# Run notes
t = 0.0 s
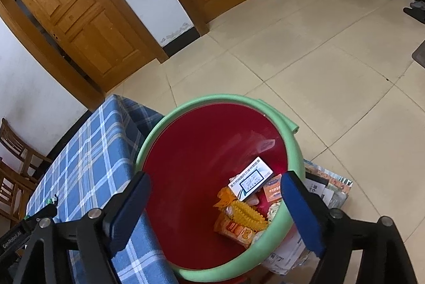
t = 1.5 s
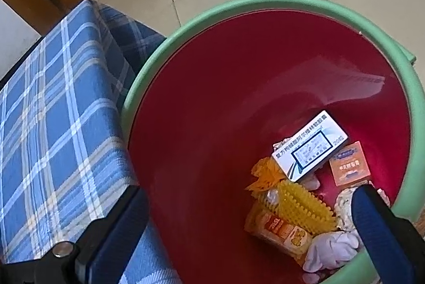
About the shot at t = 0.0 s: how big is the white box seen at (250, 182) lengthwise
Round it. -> About 4 inches.
